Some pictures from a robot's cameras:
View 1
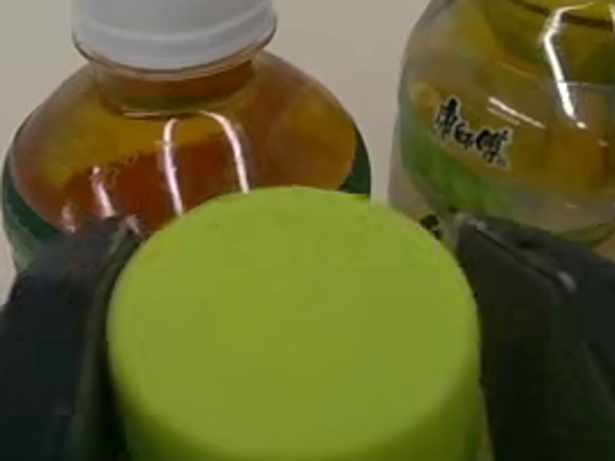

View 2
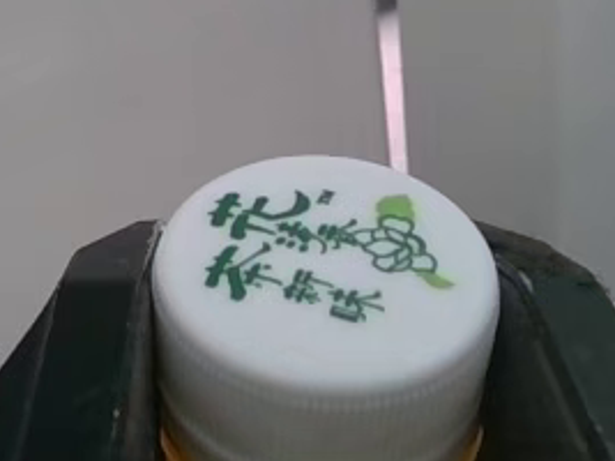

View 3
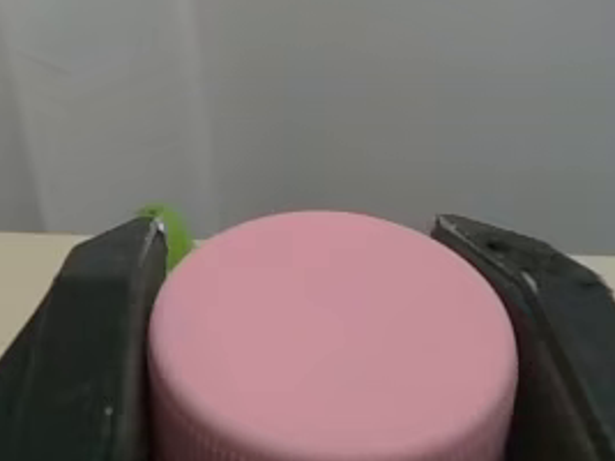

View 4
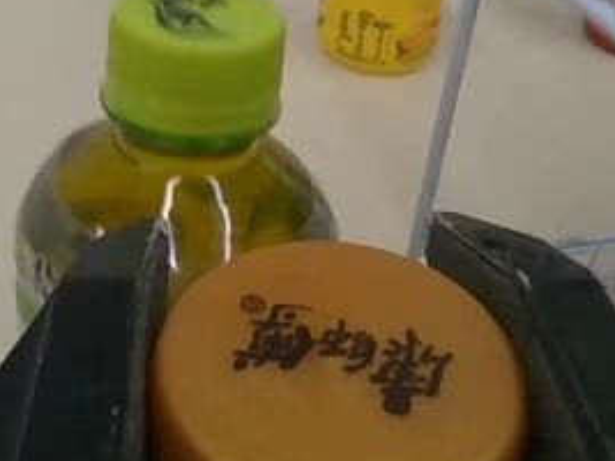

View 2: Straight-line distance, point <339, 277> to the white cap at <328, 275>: 1 millimetre.
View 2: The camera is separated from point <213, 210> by 87 millimetres.
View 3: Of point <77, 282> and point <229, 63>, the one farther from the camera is point <229, 63>.
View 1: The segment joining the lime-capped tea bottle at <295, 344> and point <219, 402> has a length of 8 millimetres.
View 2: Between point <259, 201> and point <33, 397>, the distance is 31 millimetres.
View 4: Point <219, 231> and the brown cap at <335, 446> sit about 84 millimetres from each other.
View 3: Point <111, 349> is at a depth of 71 millimetres.
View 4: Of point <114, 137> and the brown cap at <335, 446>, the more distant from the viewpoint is point <114, 137>.
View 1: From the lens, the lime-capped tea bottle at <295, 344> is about 75 millimetres away.
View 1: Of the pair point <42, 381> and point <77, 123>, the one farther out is point <77, 123>.
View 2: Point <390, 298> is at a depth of 78 millimetres.
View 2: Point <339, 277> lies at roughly 79 millimetres from the camera.
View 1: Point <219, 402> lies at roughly 71 millimetres from the camera.
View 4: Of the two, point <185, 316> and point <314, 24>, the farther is point <314, 24>.
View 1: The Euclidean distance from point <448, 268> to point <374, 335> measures 11 millimetres.
